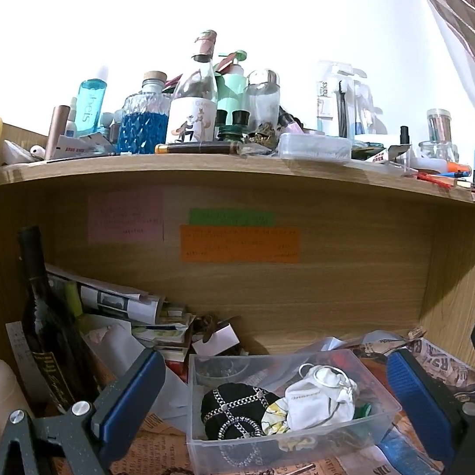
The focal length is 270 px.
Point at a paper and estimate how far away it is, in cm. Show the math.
Pixel: (204, 244)
Opposite edges: (181, 243), (298, 246)
Size in the image = √((298 - 181)² + (246 - 243)²) = 117 px
Actual size ≈ 20.1 cm
Distance = focal length × actual size / size in the image = 270 × 20.1 / 117 = 46.4 cm
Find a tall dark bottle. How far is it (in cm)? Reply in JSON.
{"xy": [63, 358], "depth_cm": 21.4}
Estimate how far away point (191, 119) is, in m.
0.218
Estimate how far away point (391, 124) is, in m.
0.454
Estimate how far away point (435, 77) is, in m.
0.429
